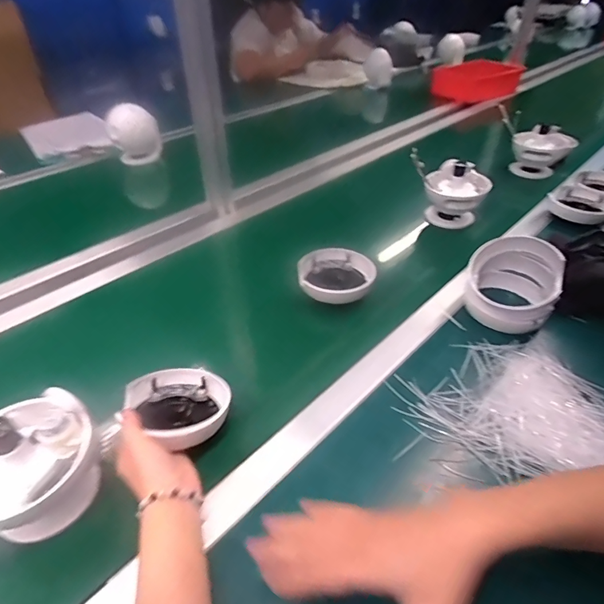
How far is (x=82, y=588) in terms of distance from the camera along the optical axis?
436 millimetres

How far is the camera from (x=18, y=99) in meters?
2.082

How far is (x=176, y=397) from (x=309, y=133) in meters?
1.476

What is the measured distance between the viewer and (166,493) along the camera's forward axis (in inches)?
13.66

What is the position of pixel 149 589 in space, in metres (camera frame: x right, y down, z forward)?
(-0.109, 0.207, 0.298)

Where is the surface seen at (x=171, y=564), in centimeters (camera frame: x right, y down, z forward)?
(-10.0, 20.0, 31.5)

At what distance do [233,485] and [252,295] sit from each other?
29.26 inches

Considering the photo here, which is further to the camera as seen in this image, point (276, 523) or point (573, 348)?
point (573, 348)

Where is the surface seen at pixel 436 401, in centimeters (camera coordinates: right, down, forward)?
(16.0, 11.9, 49.4)

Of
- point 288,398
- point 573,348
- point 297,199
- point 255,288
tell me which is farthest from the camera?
point 288,398

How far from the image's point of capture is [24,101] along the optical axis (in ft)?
6.885

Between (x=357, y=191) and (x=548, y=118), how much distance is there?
5.580 ft

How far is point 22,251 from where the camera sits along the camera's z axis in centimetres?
108.7

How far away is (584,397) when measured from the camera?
49.4cm

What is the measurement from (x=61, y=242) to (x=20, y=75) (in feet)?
4.963

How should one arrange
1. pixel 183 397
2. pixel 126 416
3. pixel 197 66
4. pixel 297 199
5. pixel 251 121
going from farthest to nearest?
pixel 251 121
pixel 297 199
pixel 197 66
pixel 183 397
pixel 126 416

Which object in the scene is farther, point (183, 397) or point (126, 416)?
point (183, 397)

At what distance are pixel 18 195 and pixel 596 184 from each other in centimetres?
133.1

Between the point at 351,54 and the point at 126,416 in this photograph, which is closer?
the point at 126,416

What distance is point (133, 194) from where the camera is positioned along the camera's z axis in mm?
1134

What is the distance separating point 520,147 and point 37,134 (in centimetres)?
131.7

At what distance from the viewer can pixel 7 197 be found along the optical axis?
1.024 meters

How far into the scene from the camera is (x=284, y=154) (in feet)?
5.990
